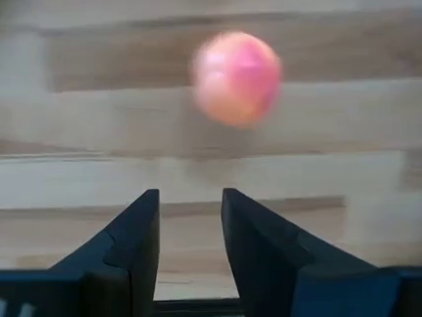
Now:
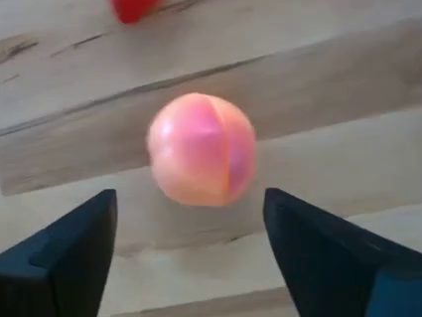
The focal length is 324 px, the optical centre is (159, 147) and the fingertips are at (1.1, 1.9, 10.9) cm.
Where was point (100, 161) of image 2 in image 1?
[144, 75]
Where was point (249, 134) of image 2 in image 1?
[278, 74]
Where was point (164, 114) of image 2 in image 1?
[212, 45]
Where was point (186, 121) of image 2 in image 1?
[235, 53]
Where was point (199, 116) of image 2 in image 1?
[247, 52]
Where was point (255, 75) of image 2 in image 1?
[282, 27]
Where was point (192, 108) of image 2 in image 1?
[239, 44]
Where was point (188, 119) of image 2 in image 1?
[236, 52]
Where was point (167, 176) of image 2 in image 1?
[212, 95]
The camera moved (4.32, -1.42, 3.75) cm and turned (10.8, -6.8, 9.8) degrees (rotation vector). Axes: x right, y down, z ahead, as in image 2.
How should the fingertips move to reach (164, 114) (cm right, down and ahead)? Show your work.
Same point in image 1: (212, 45)
Lens distortion: small
Without the rotation = (212, 45) rotated by (-10.8, 6.8, -9.8) degrees = (236, 97)
Disparity in x = 236 - 164 = 72 px
Pixels from centre = 236 - 159 = 77 px
Depth = (focal length * move right - pixels from centre * move ahead) / disparity = (324 * 4.32 - 77 * 3.75) / 72 = (1399.68 - 288.75) / 72 = 1110.93 / 72 = 15.4 cm
Right of the camera = (x - centre x) * depth / focal length = (164 - 159) * 15.4 / 324 = 0.2 cm
Down from the camera = (y - centre y) * depth / focal length = (114 - 147) * 15.4 / 324 = -1.6 cm
From the fingertips = (right, down, depth) - fingertips = (0.2, -1.6, 15.4) - (1.1, 1.9, 10.9) = (-0.9, -3.5, 4.5) cm
Between the fingers? no
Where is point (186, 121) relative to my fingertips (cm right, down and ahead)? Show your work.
Same point in image 1: (235, 53)
Lens distortion: small
Without the rotation = (235, 53) rotated by (-10.8, 6.8, -9.8) degrees = (261, 100)
Disparity in x = 261 - 186 = 75 px
Pixels from centre = 261 - 159 = 102 px
Depth = (focal length * move right - pixels from centre * move ahead) / disparity = (324 * 4.32 - 102 * 3.75) / 75 = (1399.68 - 382.5) / 75 = 1017.18 / 75 = 13.6 cm
Right of the camera = (x - centre x) * depth / focal length = (186 - 159) * 13.6 / 324 = 1.1 cm
Down from the camera = (y - centre y) * depth / focal length = (121 - 147) * 13.6 / 324 = -1.1 cm
From the fingertips = (right, down, depth) - fingertips = (1.1, -1.1, 13.6) - (1.1, 1.9, 10.9) = (0.0, -3.0, 2.7) cm
Between the fingers? no
